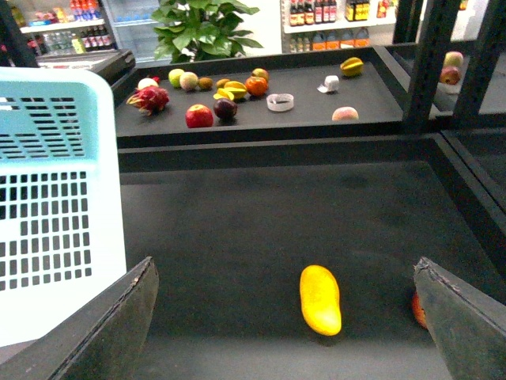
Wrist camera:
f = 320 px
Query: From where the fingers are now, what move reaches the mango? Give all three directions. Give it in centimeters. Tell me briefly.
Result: Roughly 9.7 centimeters right, 32.2 centimeters down and 27.0 centimeters forward.
